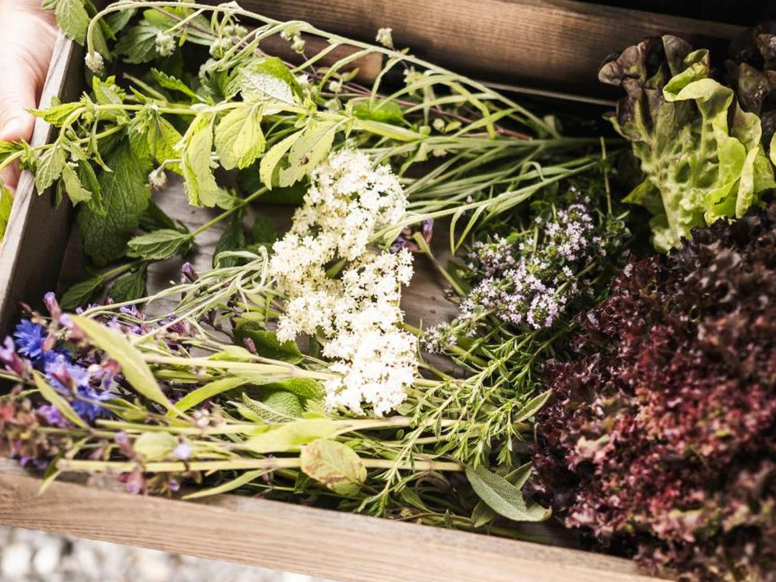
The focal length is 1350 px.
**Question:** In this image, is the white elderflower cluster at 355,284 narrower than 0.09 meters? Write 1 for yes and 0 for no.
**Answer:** 1

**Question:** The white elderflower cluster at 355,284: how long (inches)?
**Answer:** roughly 5.2 inches

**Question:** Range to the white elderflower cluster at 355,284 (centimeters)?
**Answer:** roughly 71.1 centimeters

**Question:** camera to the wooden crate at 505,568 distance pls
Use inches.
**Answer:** roughly 25.8 inches

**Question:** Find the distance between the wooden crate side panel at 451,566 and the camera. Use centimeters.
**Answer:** roughly 66.5 centimeters

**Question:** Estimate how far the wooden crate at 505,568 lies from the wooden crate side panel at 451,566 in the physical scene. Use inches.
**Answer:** roughly 1.1 inches

